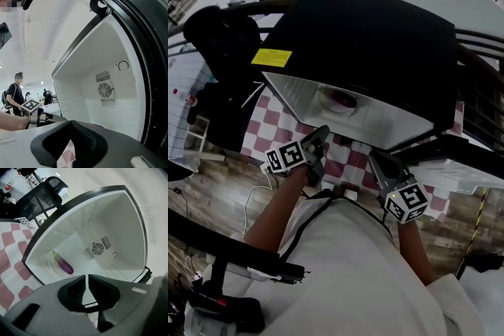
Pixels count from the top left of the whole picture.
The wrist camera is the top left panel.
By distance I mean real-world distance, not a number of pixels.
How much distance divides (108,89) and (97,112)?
0.633 feet

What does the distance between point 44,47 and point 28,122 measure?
4.098 m

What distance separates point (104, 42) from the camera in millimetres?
160

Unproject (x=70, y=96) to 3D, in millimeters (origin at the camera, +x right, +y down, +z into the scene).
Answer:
(-96, 85, 432)

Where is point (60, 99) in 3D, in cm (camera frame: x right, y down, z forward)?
(-15.4, 9.7, 38.2)

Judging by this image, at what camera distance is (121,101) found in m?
0.311

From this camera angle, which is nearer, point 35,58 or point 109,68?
point 109,68

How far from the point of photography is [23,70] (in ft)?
10.192

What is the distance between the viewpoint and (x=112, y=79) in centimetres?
33.7

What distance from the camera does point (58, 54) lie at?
12.937 feet

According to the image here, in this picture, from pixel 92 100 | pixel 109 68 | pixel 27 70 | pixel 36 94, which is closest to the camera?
pixel 109 68

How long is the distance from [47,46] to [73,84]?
12.601 ft

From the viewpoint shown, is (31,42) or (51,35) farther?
(51,35)

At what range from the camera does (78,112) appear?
449mm

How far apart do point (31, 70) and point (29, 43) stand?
6.720 feet

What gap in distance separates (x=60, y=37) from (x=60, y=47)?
84.0 cm

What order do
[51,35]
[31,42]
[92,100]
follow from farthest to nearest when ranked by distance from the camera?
[51,35]
[31,42]
[92,100]

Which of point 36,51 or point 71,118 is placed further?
point 36,51

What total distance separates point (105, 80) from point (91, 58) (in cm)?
17.0

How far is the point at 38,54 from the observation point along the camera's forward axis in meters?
3.243

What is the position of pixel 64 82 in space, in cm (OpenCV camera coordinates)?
(-13.0, -1.0, 41.8)

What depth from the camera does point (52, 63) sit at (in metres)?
4.295

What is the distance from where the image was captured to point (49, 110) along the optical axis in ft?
3.597
